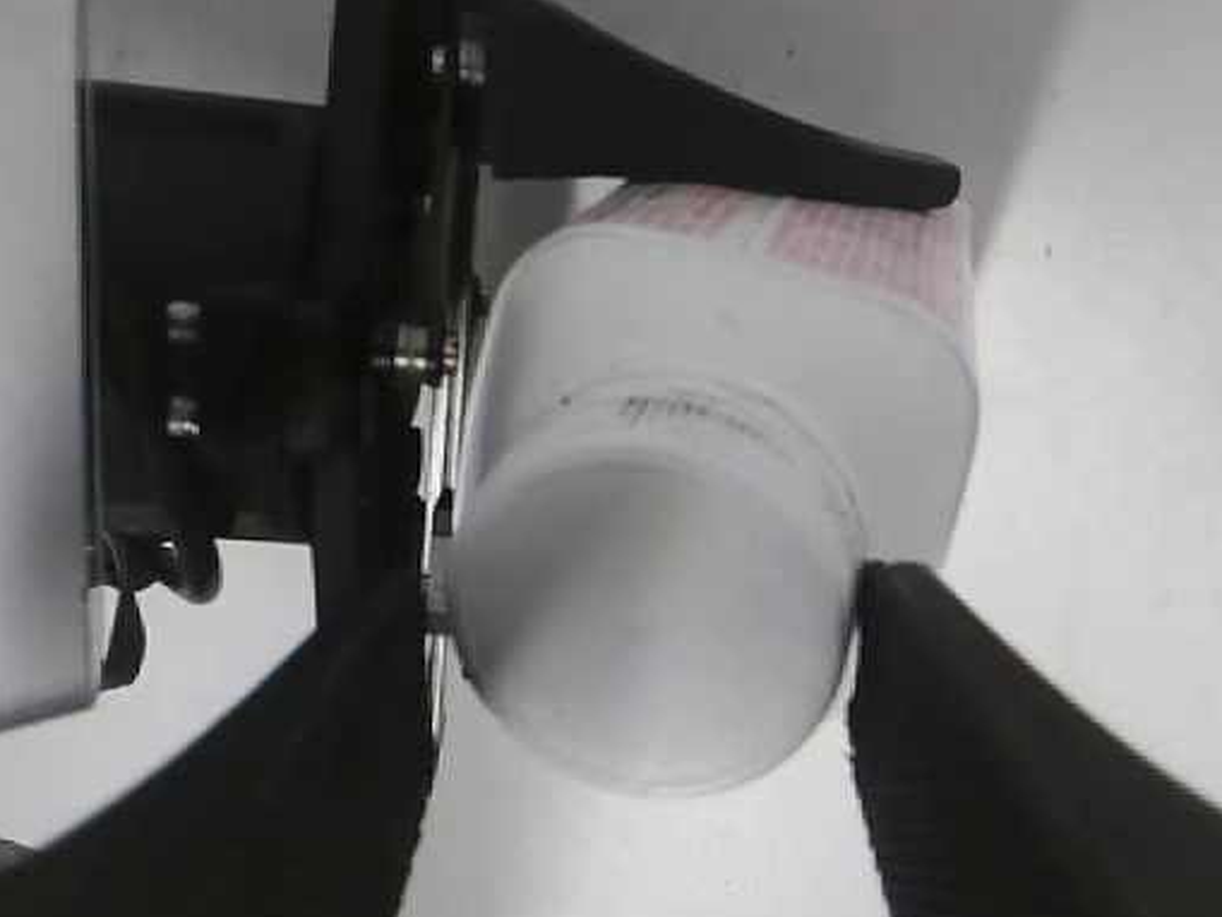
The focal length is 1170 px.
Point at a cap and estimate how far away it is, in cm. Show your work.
Position in the image: (649, 625)
Endpoints: (618, 789), (685, 379)
Apparent size = √((685 − 618)² + (789 − 379)²) = 415 px
True size ≈ 4.1 cm
Depth = focal length × true size ÷ apparent size = 1170 × 4.1 ÷ 415 = 11.6 cm
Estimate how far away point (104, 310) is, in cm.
14.5
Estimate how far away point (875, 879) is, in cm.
26.4
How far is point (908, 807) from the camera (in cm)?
10.2
